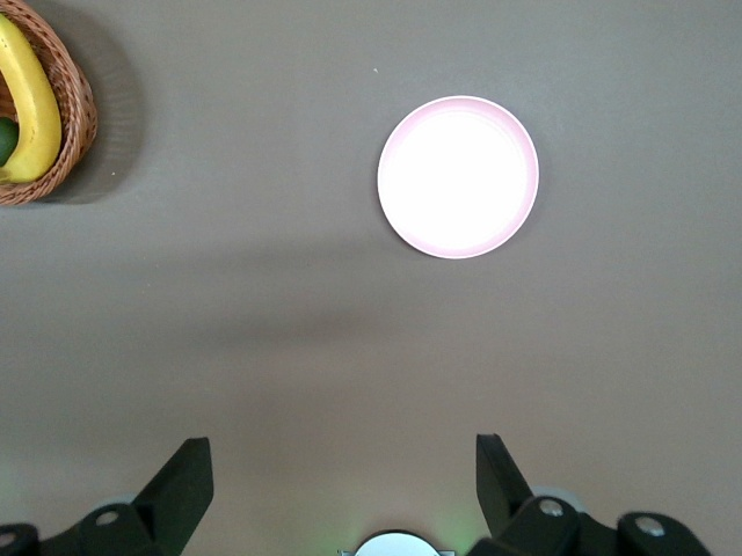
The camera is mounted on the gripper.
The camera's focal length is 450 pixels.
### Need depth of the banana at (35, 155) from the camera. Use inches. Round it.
Maybe 21 inches.

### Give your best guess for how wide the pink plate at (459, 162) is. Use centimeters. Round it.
Roughly 19 centimeters.

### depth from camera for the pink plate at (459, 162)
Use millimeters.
Roughly 559 millimeters from the viewpoint.

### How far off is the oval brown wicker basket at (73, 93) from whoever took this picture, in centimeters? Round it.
About 51 centimeters.

